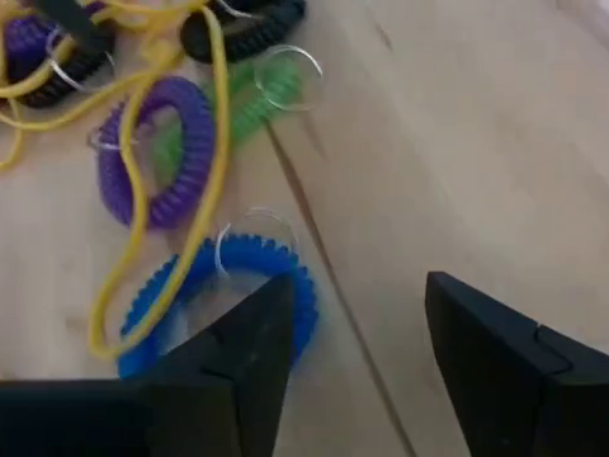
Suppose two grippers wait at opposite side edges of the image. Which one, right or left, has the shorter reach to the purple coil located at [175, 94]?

left

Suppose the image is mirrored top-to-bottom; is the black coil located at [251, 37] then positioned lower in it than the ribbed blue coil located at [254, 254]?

yes

